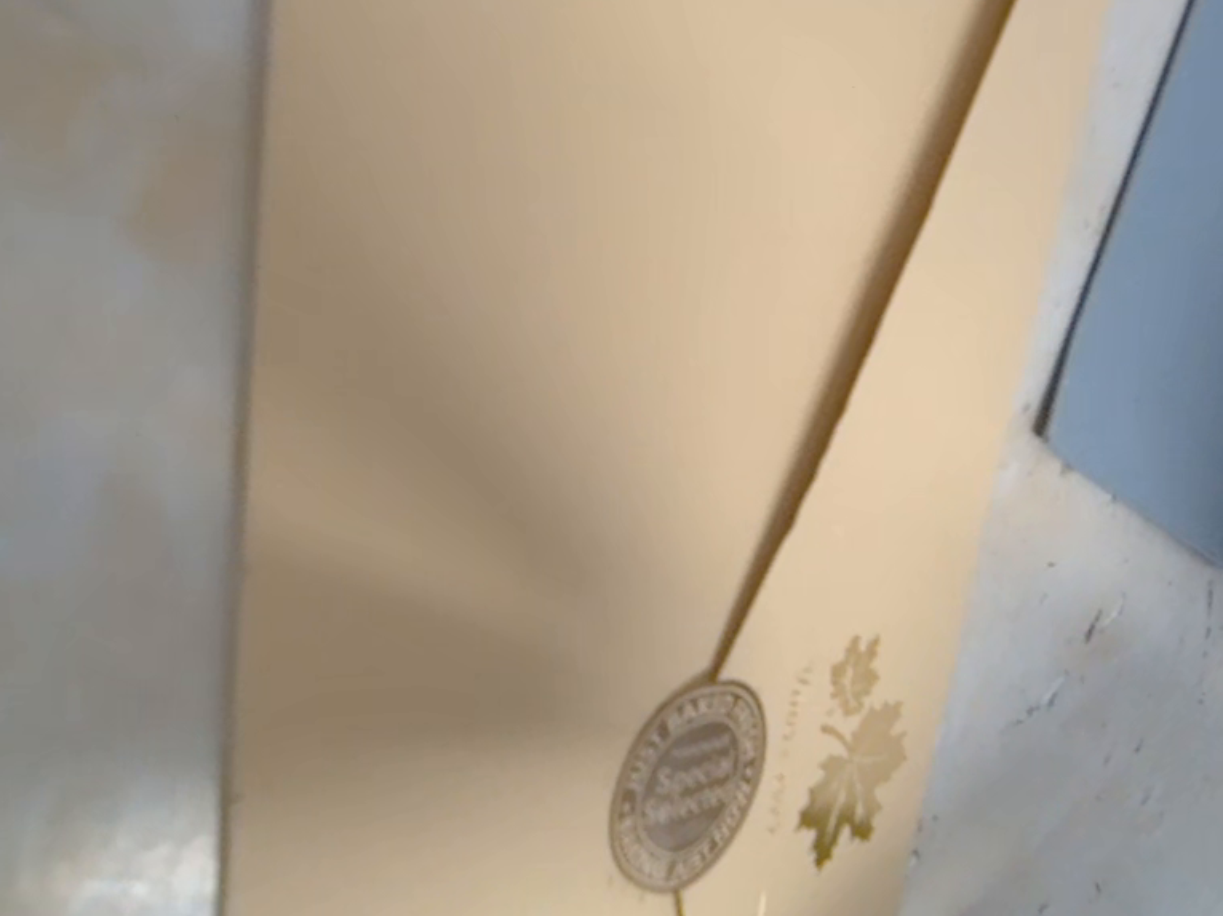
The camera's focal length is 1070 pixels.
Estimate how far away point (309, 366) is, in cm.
7.7
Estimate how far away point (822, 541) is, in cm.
12.2
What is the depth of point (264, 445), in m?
0.076
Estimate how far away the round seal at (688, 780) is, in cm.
11.2
